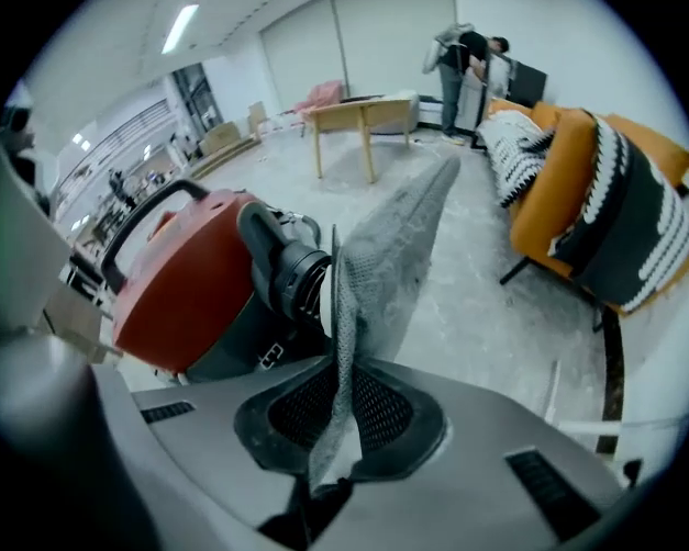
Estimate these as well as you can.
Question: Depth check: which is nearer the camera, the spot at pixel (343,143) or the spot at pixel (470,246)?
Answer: The spot at pixel (470,246) is closest.

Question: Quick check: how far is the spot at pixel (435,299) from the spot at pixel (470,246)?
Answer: Straight line: 0.3 m.

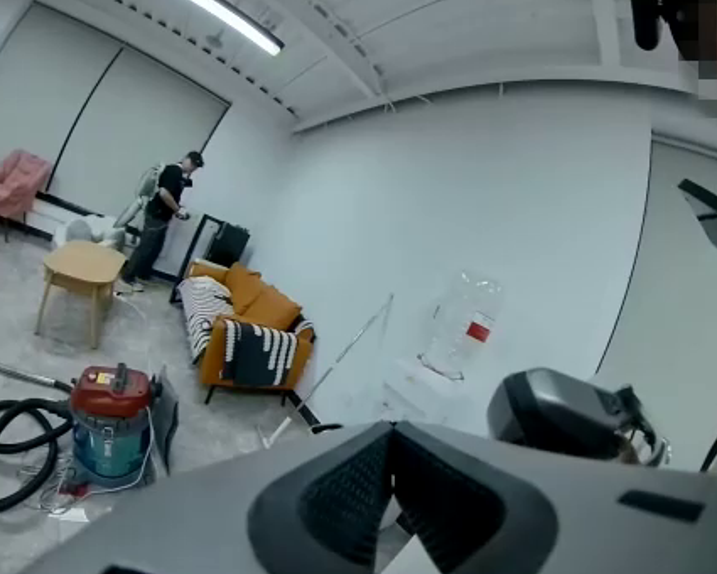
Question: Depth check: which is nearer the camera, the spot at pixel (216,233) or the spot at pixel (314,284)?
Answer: The spot at pixel (314,284) is closest.

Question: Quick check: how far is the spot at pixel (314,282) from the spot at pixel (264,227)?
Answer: Straight line: 1.7 m.

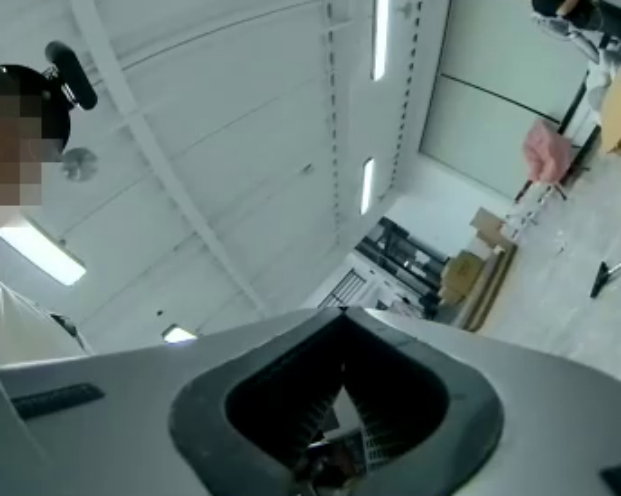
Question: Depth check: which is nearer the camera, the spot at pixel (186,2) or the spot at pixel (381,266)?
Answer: The spot at pixel (186,2) is closest.

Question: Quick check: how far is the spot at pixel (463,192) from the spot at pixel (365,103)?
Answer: Straight line: 2.8 m.

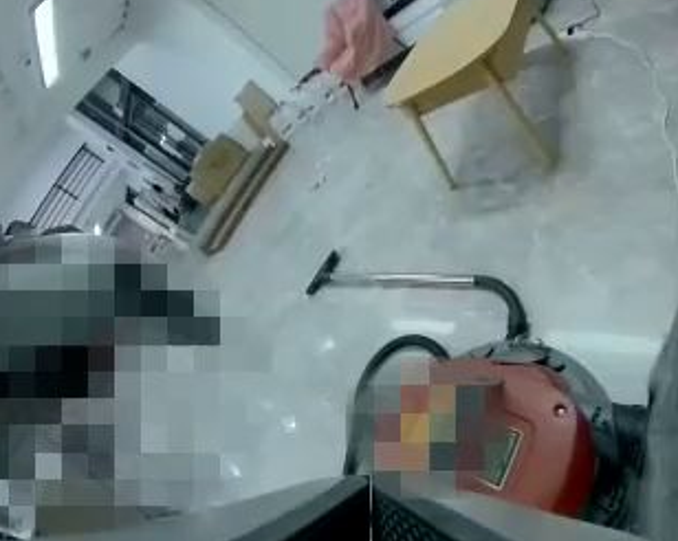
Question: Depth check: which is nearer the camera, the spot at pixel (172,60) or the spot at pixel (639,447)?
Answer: The spot at pixel (639,447) is closest.

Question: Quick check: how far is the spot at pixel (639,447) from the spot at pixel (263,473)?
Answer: Straight line: 1.3 m.

